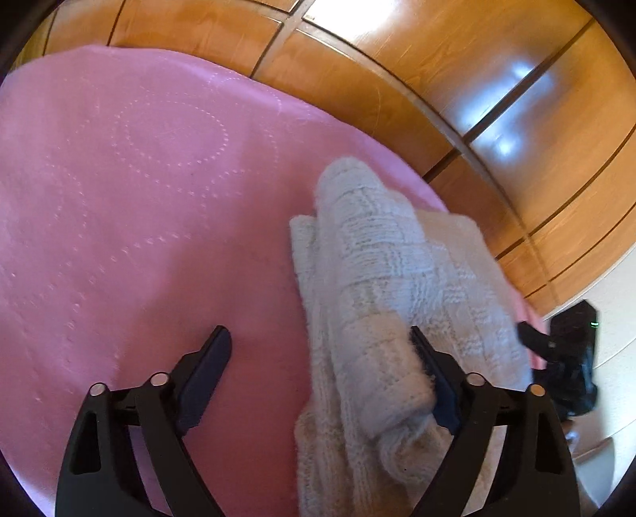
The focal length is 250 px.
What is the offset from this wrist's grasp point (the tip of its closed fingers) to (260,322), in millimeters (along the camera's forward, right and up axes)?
(10, -34, 0)

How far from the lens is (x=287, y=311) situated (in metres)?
0.154

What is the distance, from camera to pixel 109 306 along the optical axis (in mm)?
93

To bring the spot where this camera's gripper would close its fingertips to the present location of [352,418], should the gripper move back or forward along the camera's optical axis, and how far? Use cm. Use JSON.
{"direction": "back", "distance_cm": 3.6}

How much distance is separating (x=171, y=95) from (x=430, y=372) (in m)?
0.357

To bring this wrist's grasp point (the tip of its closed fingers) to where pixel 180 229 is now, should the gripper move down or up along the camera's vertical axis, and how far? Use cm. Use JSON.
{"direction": "up", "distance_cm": 5.8}

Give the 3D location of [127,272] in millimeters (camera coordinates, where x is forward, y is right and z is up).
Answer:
(107, -107, -4)

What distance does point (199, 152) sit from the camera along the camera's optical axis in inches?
7.25

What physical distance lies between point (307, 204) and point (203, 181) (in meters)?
0.098

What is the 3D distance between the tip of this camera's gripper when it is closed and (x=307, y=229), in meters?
0.077

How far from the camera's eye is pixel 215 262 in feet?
0.474

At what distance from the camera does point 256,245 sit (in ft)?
0.555

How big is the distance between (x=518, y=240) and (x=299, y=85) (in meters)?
0.701

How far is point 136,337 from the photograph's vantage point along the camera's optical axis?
0.096 m

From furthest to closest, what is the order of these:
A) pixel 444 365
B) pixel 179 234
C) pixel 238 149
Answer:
pixel 238 149 > pixel 179 234 > pixel 444 365

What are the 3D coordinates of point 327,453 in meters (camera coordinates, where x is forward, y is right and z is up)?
(0.091, 0.005, -0.089)

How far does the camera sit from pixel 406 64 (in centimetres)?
30.1

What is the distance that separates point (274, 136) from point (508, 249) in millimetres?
715

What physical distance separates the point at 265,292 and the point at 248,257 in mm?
27

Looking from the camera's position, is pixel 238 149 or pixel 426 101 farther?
pixel 426 101

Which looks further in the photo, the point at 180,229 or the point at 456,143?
the point at 456,143

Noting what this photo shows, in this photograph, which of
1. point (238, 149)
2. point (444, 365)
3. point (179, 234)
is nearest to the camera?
point (444, 365)

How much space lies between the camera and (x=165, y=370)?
0.315 ft

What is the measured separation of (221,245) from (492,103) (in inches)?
20.77

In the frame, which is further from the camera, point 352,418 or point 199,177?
point 199,177

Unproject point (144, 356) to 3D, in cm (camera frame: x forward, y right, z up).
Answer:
(9.3, -8.6, -4.6)

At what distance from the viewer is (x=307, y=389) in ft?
0.430
